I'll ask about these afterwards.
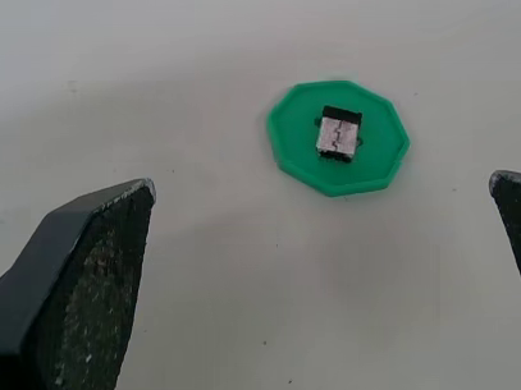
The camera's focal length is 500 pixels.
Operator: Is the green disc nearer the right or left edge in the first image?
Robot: right
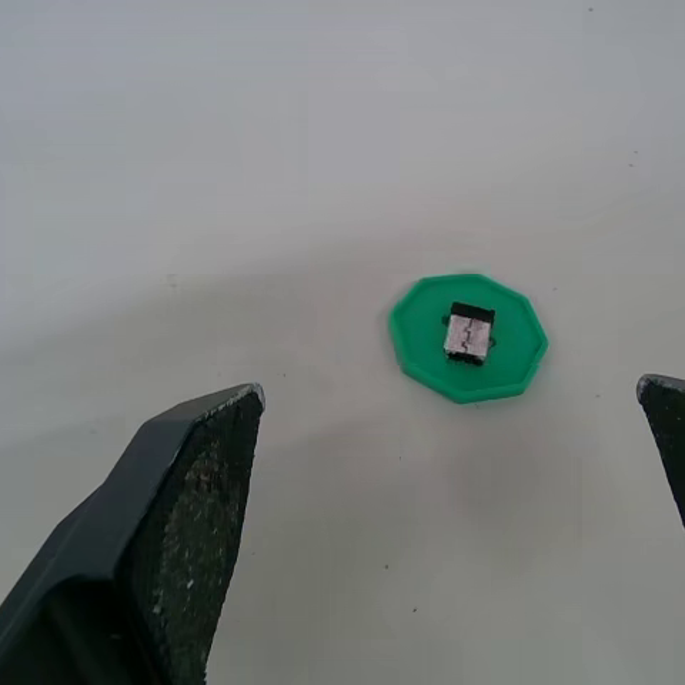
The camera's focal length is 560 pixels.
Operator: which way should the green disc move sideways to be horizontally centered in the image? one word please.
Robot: left
